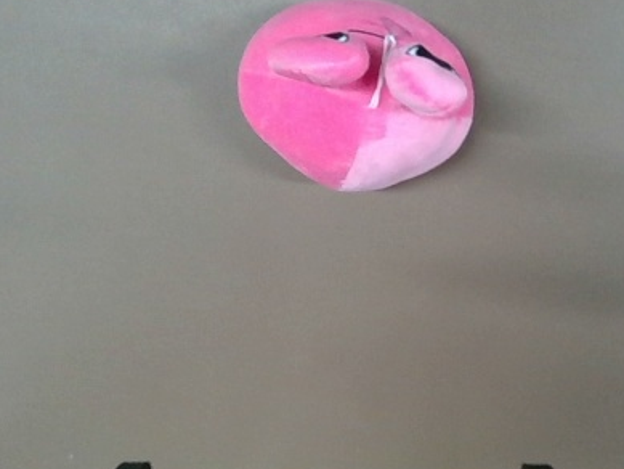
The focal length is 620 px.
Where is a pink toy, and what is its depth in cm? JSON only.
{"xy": [352, 85], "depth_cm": 40.8}
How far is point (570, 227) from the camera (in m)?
0.58
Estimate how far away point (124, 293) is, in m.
0.62
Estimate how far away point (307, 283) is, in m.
0.61
